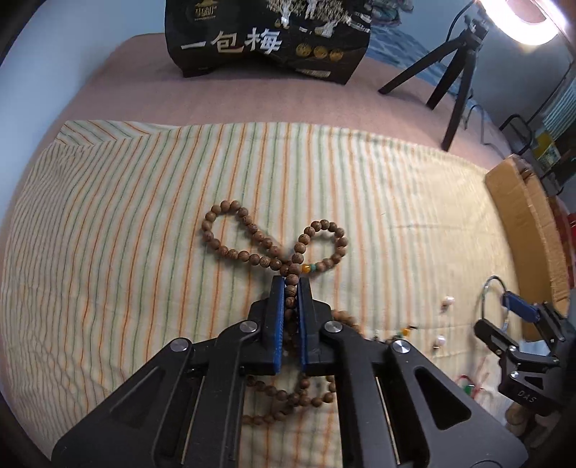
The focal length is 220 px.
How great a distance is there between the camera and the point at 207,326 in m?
0.109

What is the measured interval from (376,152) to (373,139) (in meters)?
0.016

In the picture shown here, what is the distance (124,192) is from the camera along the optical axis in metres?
0.128

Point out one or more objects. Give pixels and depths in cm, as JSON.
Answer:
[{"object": "pink bed", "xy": [223, 100], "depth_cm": 18.7}]

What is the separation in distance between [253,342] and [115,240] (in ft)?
0.377

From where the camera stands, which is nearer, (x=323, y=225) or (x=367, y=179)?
(x=323, y=225)

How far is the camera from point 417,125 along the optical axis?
0.786 feet

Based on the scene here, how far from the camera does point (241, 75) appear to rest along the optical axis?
213 mm

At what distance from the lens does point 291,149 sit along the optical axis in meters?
0.169

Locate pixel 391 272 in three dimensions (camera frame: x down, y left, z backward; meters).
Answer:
(0.031, -0.071, -0.141)

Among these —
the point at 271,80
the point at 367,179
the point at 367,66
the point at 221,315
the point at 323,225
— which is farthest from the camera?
the point at 367,66

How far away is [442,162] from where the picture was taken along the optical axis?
8.21 inches

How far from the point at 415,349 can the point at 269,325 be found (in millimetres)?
56

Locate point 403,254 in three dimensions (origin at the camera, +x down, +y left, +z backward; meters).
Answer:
(0.020, -0.085, -0.149)

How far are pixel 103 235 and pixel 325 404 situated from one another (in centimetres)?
18.0

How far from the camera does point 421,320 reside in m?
0.130

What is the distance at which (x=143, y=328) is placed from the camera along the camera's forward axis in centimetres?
9.9

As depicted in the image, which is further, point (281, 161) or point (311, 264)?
point (281, 161)
